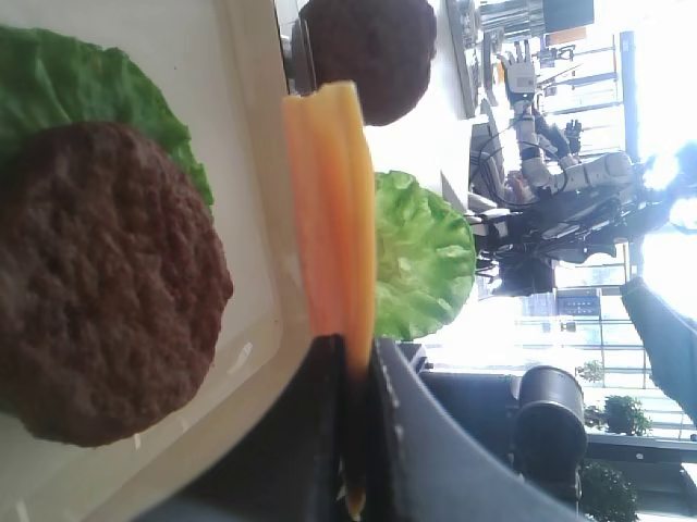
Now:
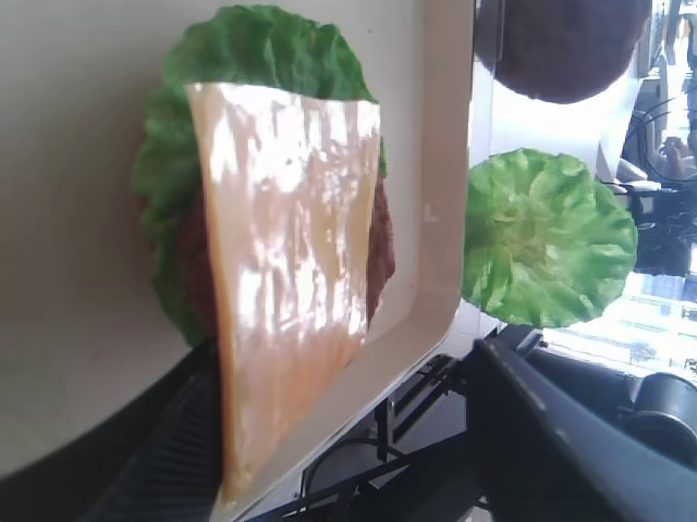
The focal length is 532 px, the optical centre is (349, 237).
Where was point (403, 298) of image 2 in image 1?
[268, 335]
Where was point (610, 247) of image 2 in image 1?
[452, 248]
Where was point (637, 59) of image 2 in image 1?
[462, 102]
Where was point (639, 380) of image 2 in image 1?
[519, 378]
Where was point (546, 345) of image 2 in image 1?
[431, 366]
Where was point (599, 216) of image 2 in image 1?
[436, 222]
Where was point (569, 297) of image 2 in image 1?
[428, 304]
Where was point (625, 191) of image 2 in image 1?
[480, 220]
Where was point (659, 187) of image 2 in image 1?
[508, 212]
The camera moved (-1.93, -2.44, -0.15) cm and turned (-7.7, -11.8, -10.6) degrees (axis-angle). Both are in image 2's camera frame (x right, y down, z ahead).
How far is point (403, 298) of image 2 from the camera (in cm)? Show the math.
In image 1: (268, 335)
Lens distortion: small
With the camera's turn undone = (268, 335) rotated by (7.7, 11.8, 10.6) degrees = (368, 256)
Disparity in y = 256 - 298 = -42 px
Pixels from centre = 256 - 237 = 19 px
Depth = (focal length · move down - pixels from centre · move ahead) / disparity = (532 · (-2.44) - 19 · (-0.15)) / (-42) = (-1298.08 - (-2.85)) / (-42) = -1295.23 / (-42) = 30.8 cm
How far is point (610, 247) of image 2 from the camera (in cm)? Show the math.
In image 1: (452, 248)
Lens distortion: small
With the camera's turn undone = (452, 248) rotated by (7.7, 11.8, 10.6) degrees = (575, 206)
Disparity in y = 206 - 247 = -41 px
Pixels from centre = 206 - 237 = -31 px
Depth = (focal length · move down - pixels from centre · move ahead) / disparity = (532 · (-2.44) - (-31) · (-0.15)) / (-41) = (-1298.08 - 4.65) / (-41) = -1302.73 / (-41) = 31.8 cm
